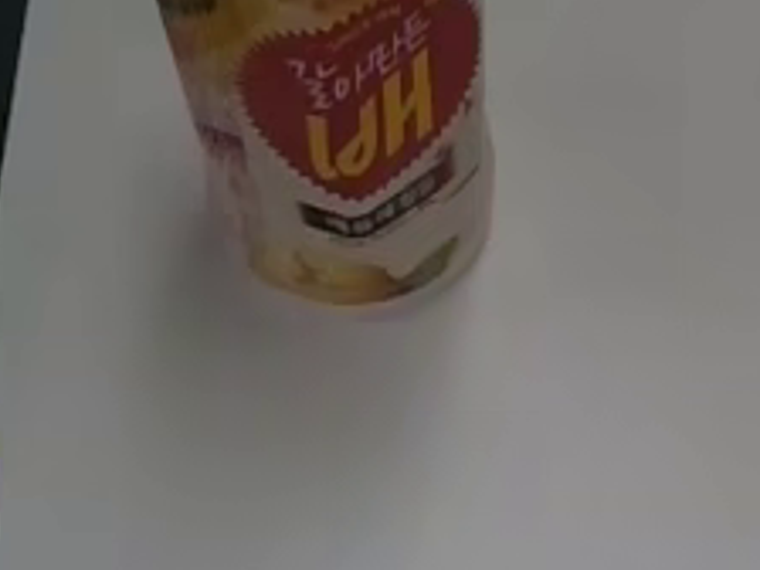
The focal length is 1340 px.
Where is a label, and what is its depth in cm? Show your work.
Pixel: (340, 113)
Opposite edges: (184, 89), (482, 67)
Size in the image = √((482 - 184)² + (89 - 67)²) = 299 px
Real size ≈ 5.8 cm
Distance from the camera = focal length × real size / size in the image = 1340 × 5.8 / 299 = 26.0 cm
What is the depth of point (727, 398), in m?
0.299
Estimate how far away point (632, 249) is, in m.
0.321
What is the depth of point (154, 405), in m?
0.294
